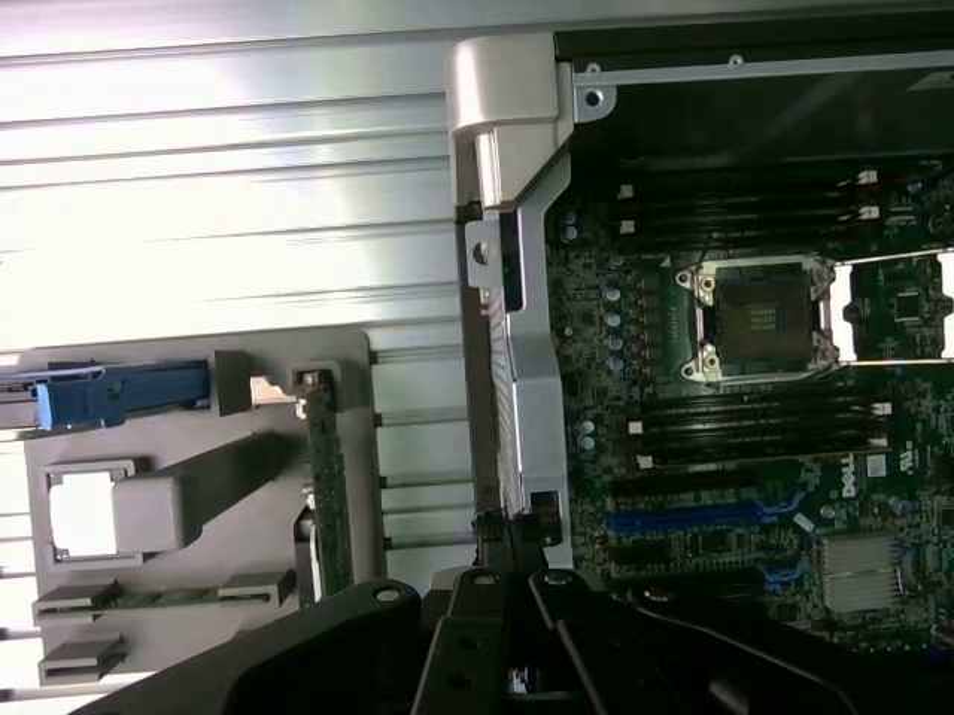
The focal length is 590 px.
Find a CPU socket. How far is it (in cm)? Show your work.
Position in the image: (760, 309)
Endpoints: (695, 323), (829, 317)
Apparent size = sqrt((829 - 695)**2 + (323 - 317)**2) = 134 px
True size ~ 8.1 cm
Depth = focal length * true size / apparent size = 590 * 8.1 / 134 = 35.7 cm
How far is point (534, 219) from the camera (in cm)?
21.8
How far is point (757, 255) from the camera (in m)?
0.351
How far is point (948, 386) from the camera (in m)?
0.357
